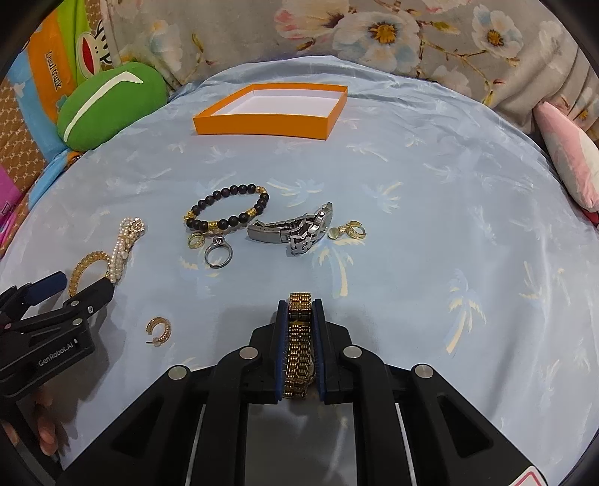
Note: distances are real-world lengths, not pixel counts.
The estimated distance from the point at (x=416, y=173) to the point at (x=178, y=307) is 25 cm.
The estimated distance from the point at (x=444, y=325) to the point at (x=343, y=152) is 21 cm.
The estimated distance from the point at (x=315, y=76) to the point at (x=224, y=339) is 52 cm.
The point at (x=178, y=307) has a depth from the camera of 13 cm.
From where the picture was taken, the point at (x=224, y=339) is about 12 cm away.
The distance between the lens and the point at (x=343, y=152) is 24 cm.
